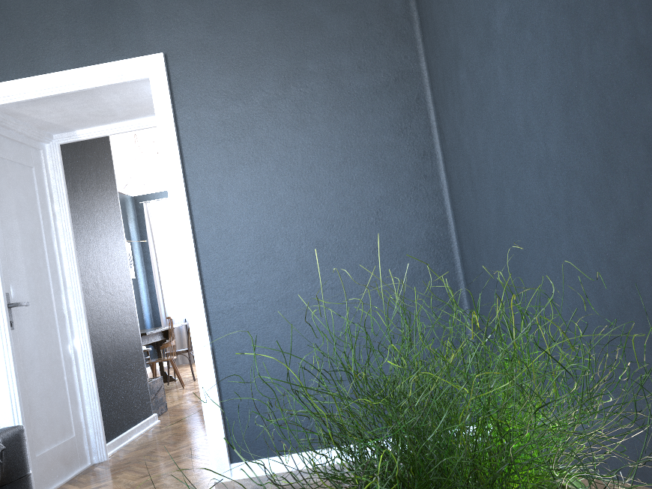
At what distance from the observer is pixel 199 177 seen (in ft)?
11.7

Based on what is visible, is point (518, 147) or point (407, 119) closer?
point (518, 147)

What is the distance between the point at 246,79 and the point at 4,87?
130 centimetres

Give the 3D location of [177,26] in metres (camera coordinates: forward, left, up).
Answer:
(3.60, 0.79, 1.16)

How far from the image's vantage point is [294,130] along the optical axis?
3.53m

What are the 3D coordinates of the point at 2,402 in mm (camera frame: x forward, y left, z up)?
(3543, 1705, -835)

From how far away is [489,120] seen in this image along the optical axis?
85.8 inches

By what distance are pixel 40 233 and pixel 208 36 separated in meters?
1.77

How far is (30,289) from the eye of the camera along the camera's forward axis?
4.08 metres

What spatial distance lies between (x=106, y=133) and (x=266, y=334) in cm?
203

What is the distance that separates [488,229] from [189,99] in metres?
1.85

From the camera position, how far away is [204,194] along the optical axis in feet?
11.6

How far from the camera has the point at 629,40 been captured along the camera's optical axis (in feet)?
3.39

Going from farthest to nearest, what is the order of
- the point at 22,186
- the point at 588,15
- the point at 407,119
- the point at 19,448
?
the point at 22,186
the point at 407,119
the point at 19,448
the point at 588,15

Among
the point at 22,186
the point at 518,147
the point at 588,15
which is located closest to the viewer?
the point at 588,15

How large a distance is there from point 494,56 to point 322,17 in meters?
1.80

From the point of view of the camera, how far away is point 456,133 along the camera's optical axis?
2.91 metres

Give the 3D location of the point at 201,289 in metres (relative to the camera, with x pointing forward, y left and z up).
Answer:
(3.51, 0.65, -0.24)

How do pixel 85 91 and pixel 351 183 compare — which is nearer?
pixel 351 183

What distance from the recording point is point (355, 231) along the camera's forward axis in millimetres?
3476

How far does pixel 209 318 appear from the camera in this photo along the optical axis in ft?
11.5

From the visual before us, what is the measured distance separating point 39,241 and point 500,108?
3.32 metres

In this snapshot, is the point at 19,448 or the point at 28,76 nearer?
the point at 19,448
